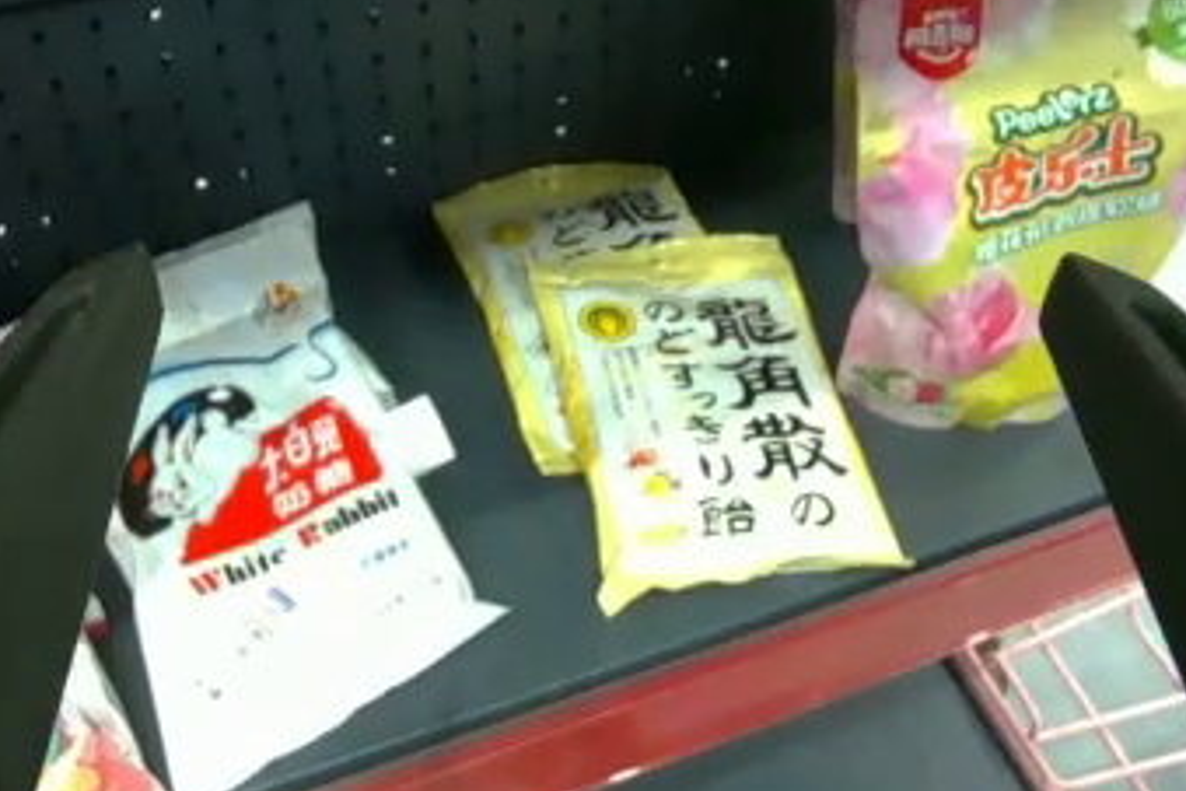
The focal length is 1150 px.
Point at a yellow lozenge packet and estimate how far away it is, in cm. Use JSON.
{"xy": [729, 477], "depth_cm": 48.3}
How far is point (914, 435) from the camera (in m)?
0.528
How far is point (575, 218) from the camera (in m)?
0.598
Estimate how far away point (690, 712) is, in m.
0.466
